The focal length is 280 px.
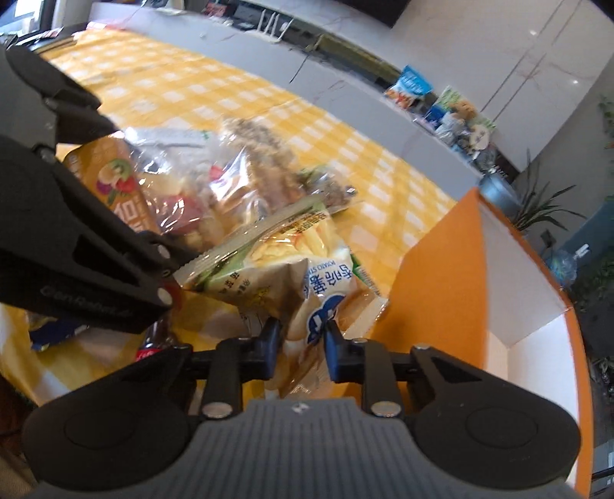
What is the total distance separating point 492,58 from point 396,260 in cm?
166.8

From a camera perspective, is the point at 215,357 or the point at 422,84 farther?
the point at 422,84

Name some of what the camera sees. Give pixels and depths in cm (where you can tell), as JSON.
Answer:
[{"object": "red can", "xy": [153, 345]}, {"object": "orange box", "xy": [433, 276], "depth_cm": 19.4}]

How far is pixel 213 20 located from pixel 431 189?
1.67 meters

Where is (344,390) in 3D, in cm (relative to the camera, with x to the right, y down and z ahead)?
(2.7, 8.3, 16.8)

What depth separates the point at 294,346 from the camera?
12.1 cm

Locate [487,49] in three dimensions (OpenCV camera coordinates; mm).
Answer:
(1036, -1175, 1033)

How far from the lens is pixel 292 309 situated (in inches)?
5.03

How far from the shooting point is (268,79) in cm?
134.9

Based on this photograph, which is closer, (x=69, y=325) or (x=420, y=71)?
(x=69, y=325)

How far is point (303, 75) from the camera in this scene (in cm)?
129.2

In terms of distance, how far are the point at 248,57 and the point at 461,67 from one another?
1.20 meters

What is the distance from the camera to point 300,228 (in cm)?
14.1

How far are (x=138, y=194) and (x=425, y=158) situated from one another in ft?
5.11

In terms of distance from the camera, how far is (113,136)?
12.0 cm

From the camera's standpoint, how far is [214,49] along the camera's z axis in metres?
1.28

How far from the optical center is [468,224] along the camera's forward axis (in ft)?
0.63

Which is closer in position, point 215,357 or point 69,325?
point 215,357
